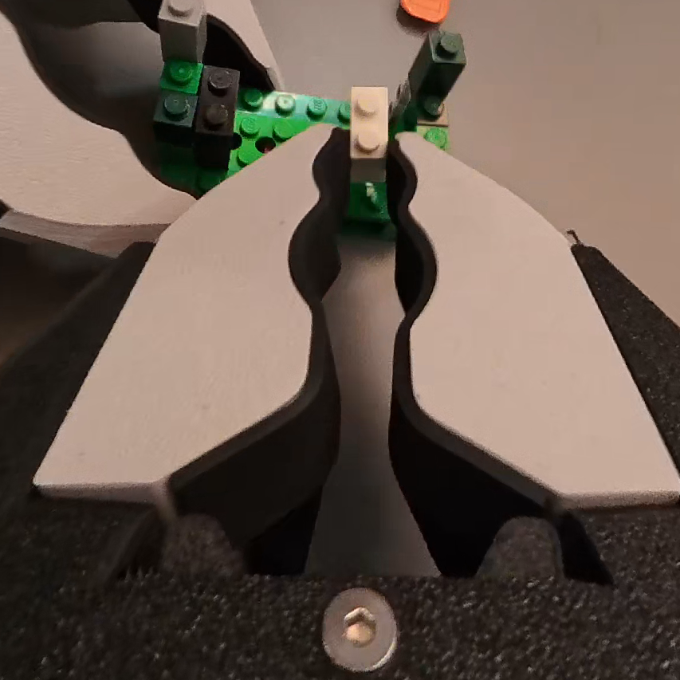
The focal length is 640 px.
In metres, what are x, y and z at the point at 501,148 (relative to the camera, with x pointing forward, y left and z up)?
(0.183, -0.049, 0.059)

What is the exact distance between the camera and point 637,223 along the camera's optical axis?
0.187 metres

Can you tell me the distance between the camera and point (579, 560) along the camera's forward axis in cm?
6.7

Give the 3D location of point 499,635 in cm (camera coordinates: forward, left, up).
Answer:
(5.6, -1.2, -2.1)

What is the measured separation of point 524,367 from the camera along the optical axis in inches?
3.07

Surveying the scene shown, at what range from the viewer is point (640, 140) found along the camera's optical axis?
195 millimetres

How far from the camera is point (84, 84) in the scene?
6.36 inches

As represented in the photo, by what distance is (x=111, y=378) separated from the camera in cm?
7.8

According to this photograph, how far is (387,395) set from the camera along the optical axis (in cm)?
16.2

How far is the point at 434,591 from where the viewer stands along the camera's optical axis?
0.190ft

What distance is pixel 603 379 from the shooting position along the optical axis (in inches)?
3.02
